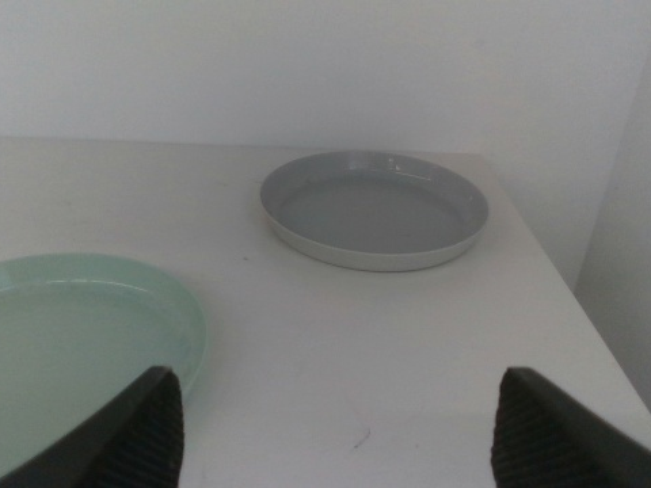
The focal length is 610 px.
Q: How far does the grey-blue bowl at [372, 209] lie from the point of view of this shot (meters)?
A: 0.523m.
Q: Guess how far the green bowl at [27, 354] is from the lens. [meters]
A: 0.342m.
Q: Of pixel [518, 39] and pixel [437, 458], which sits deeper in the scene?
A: Pixel [518, 39].
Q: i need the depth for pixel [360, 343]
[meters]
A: 0.373m.
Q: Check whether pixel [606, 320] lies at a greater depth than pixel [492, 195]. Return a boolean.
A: True
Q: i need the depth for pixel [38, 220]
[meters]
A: 0.463m.
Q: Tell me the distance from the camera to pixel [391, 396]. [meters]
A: 0.337m.
